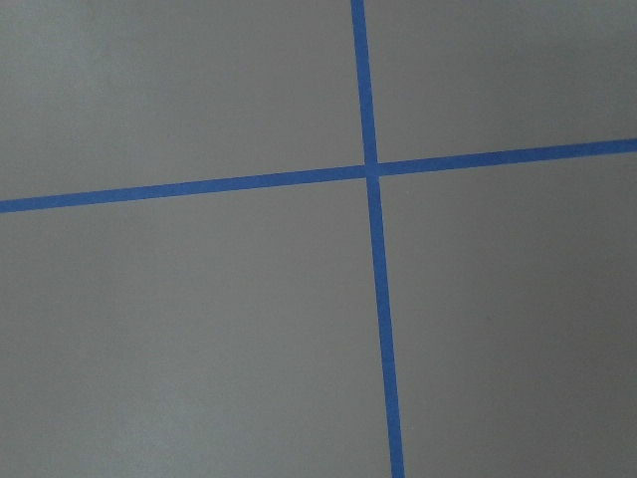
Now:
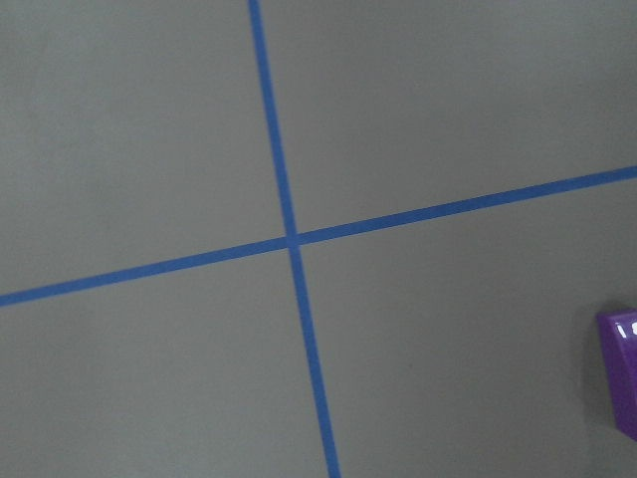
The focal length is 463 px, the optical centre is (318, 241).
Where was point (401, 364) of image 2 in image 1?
[475, 315]
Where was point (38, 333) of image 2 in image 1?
[89, 240]
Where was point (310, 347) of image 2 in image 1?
[379, 285]
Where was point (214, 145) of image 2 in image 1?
[297, 56]
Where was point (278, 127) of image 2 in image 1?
[370, 43]
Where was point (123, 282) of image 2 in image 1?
[185, 196]
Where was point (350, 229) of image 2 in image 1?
[438, 164]
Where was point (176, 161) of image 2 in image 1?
[254, 70]
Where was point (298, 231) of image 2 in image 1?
[378, 160]
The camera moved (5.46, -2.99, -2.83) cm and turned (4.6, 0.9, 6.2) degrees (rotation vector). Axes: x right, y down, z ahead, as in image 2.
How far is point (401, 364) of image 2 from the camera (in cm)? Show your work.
Match in image 1: (475, 315)
Lens distortion: small
Corrected for the turn = (475, 315) rotated by (-4.6, -0.9, -6.2) degrees = (478, 336)
Shift in x = 478 − 401 = 77 px
Pixels from centre = 478 − 318 = 160 px
Depth = (focal length × move right − pixels from centre × move ahead) / shift = (463 × 5.46 − 160 × (-2.83)) / 77 = (2527.98 − (-452.8)) / 77 = 2980.78 / 77 = 38.7 cm
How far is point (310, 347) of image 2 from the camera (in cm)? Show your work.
Match in image 1: (379, 285)
Lens distortion: small
Corrected for the turn = (379, 285) rotated by (-4.6, -0.9, -6.2) degrees = (379, 316)
Shift in x = 379 − 310 = 69 px
Pixels from centre = 379 − 318 = 61 px
Depth = (focal length × move right − pixels from centre × move ahead) / shift = (463 × 5.46 − 61 × (-2.83)) / 69 = (2527.98 − (-172.63)) / 69 = 2700.61 / 69 = 39.1 cm
